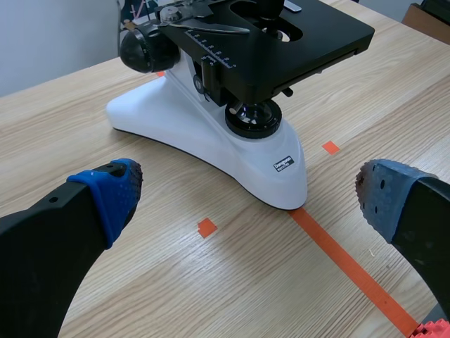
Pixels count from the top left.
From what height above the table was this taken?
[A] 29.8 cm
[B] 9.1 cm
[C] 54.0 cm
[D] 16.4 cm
[A] 29.8 cm
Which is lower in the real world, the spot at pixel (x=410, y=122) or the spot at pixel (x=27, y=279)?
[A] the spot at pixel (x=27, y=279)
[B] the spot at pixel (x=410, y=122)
[B] the spot at pixel (x=410, y=122)
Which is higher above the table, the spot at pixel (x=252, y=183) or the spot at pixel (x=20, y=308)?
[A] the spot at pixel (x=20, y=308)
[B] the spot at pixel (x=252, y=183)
[A] the spot at pixel (x=20, y=308)
